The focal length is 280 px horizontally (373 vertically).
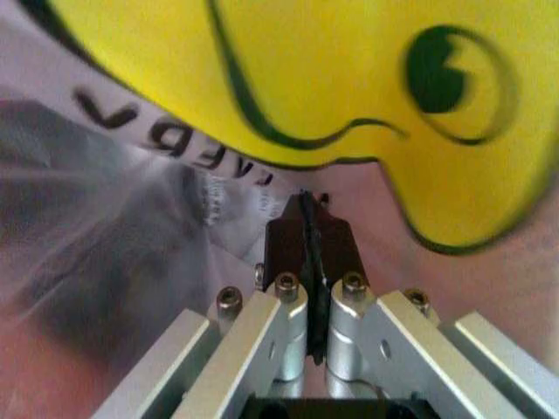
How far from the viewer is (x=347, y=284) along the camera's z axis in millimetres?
91

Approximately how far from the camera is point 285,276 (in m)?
0.10

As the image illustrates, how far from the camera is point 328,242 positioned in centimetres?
11.4

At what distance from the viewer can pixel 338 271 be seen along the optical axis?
0.10m

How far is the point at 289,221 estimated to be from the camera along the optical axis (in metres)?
0.13
